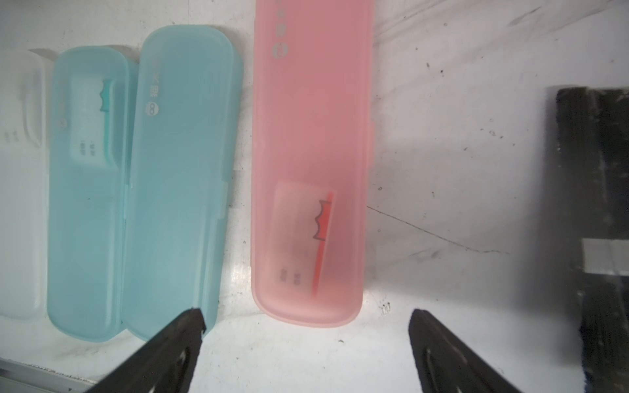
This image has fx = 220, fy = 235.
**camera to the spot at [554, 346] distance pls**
5.1 in

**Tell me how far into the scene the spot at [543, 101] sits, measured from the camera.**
5.0 in

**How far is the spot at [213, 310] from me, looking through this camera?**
6.6 in

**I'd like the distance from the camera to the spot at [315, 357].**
6.2 in

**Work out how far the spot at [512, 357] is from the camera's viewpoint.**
5.3 in

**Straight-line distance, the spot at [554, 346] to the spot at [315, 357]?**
5.7 in

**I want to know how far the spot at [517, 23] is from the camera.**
5.1 in

